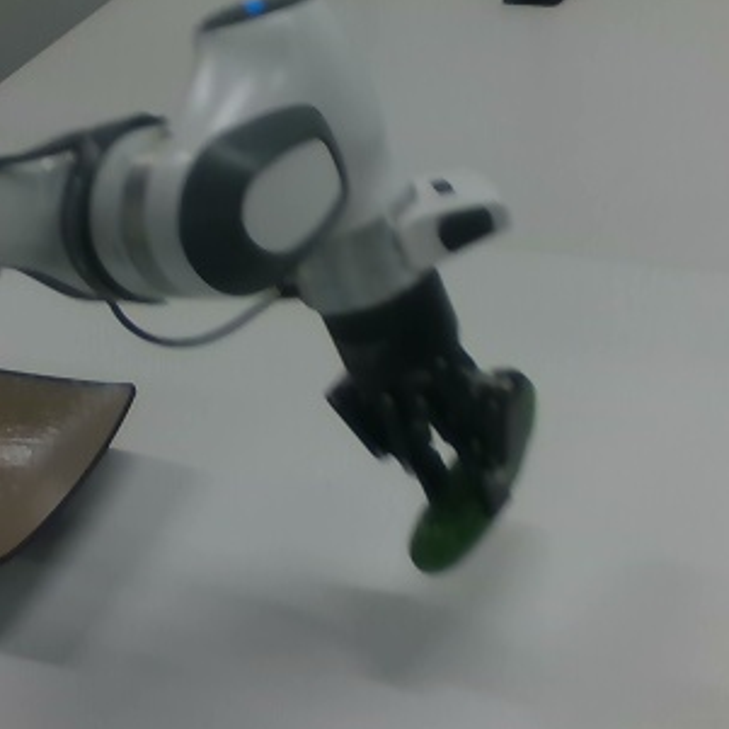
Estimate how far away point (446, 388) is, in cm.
87.0
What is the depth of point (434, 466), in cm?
93.9
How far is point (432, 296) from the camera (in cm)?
84.7
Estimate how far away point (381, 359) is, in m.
0.85
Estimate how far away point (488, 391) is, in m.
0.86
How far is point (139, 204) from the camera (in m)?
0.74
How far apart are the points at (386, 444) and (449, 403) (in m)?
0.08
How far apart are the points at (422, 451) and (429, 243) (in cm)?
16.9
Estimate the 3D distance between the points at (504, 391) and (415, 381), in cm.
5.8
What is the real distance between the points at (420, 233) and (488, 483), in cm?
17.7
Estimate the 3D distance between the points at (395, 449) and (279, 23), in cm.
30.6
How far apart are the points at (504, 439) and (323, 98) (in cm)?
23.6
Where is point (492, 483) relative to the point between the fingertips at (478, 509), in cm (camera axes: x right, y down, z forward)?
0.3, -2.1, -3.4
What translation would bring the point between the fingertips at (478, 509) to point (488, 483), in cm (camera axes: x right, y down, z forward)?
0.0, -2.2, -3.6
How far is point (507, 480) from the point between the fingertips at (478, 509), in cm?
4.2
